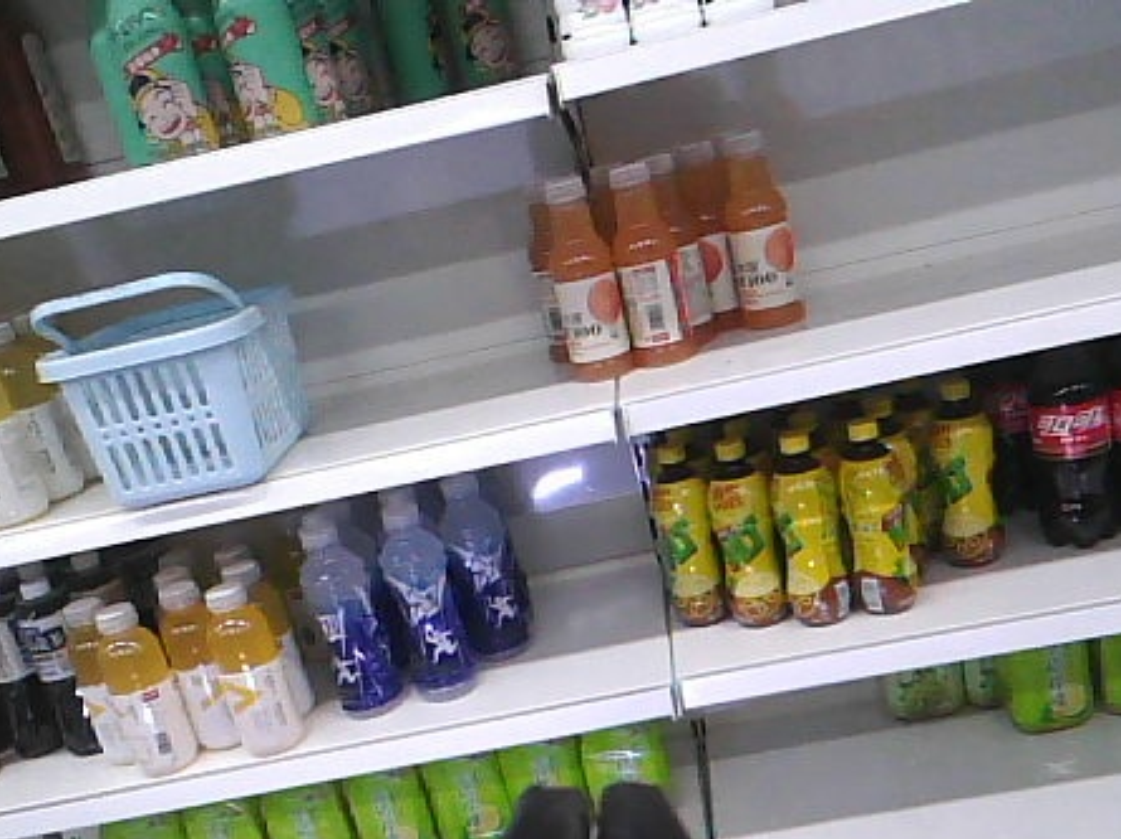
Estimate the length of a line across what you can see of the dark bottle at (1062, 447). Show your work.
Actual size: about 7.4 cm
Edges: (1034, 449), (1109, 445)
Size in pixels = sqrt((1109 - 1034)^2 + (449 - 445)^2) = 75 px
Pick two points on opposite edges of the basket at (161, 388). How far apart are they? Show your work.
Actual size: about 23.7 cm
Edges: (71, 407), (296, 360)
Size in pixels = sqrt((296 - 71)^2 + (407 - 360)^2) = 230 px
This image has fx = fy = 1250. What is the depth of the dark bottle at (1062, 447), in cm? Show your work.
Depth = focal length * actual size / size in pixels = 1250 * 7.4 / 75 = 123.3 cm
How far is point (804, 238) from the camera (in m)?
1.44
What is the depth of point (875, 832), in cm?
137.4
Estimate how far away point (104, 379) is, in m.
1.13
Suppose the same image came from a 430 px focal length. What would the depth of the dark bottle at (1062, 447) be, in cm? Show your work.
Depth = focal length * actual size / size in pixels = 430 * 7.4 / 75 = 42.4 cm
